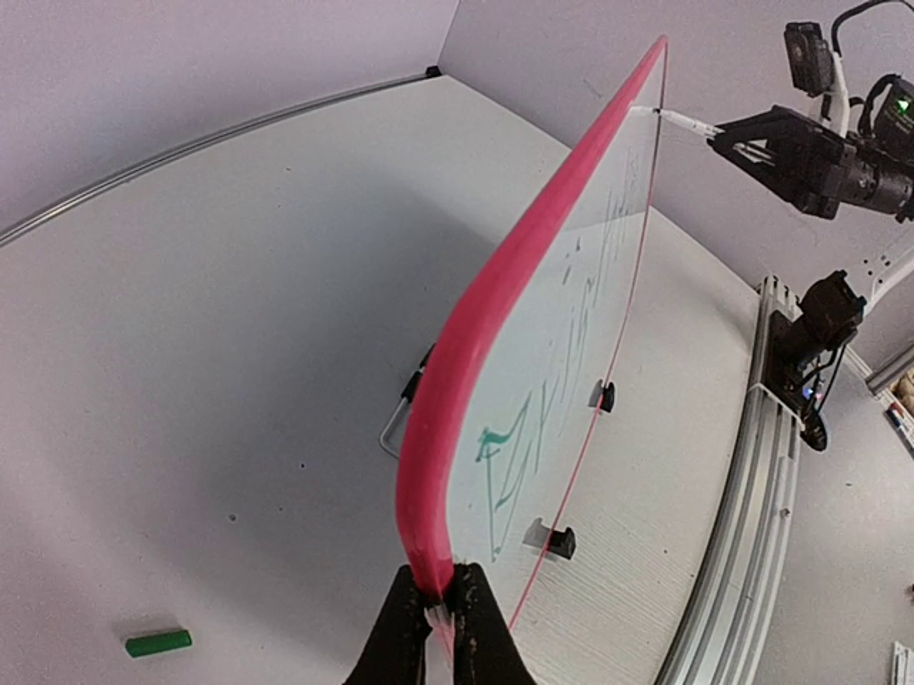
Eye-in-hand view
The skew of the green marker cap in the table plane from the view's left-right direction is 26°.
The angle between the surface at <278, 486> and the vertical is 90°.
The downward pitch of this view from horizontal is 49°.
